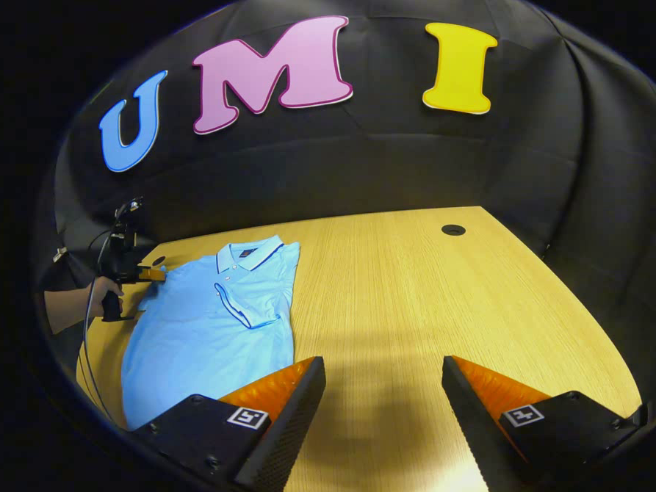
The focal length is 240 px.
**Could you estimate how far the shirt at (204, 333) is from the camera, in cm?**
Judging by eye, the shirt at (204, 333) is 32.4cm from the camera.

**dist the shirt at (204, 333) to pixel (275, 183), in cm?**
The vector from the shirt at (204, 333) to pixel (275, 183) has a length of 41.1cm.

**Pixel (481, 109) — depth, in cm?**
Along the camera's viewing axis, pixel (481, 109) is 35.6cm out.

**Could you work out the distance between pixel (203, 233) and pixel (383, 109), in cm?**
Between pixel (203, 233) and pixel (383, 109), the distance is 64.5cm.

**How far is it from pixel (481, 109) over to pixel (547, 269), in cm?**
The segment joining pixel (481, 109) and pixel (547, 269) has a length of 41.5cm.

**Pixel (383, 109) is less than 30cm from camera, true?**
No

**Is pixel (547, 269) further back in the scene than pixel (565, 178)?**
No

